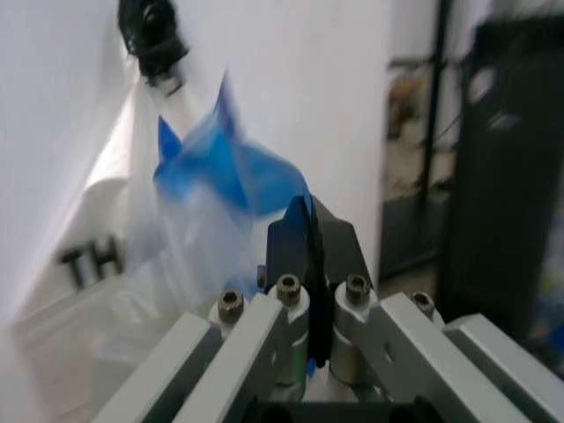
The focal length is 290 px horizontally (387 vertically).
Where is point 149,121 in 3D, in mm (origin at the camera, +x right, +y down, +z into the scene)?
(-130, -69, 279)

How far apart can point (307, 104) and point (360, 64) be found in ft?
0.53

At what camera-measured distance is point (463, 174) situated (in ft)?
2.12

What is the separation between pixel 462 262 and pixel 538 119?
0.883 ft

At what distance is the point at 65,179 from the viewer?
252mm

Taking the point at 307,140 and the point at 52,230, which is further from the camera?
the point at 307,140

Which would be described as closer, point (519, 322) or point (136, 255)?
point (136, 255)

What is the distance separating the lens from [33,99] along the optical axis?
9.04 inches

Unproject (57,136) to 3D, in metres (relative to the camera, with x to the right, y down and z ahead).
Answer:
(-0.194, -0.051, 0.244)

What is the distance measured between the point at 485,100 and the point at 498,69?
0.05 m

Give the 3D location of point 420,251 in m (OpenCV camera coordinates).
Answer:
(0.569, 0.114, 1.153)

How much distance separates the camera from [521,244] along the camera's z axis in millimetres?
608

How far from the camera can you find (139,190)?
10.82 inches

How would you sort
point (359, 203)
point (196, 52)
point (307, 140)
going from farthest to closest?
1. point (359, 203)
2. point (307, 140)
3. point (196, 52)

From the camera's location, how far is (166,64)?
0.27m

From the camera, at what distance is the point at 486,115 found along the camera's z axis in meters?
0.60

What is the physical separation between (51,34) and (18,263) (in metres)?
0.15

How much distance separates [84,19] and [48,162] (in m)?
0.10

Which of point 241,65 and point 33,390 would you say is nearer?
point 33,390

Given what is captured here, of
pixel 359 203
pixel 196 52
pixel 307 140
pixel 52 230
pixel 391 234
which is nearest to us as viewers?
pixel 52 230

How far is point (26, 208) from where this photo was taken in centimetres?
23.7

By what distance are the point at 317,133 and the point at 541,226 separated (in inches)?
20.15

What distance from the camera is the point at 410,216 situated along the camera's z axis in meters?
1.34
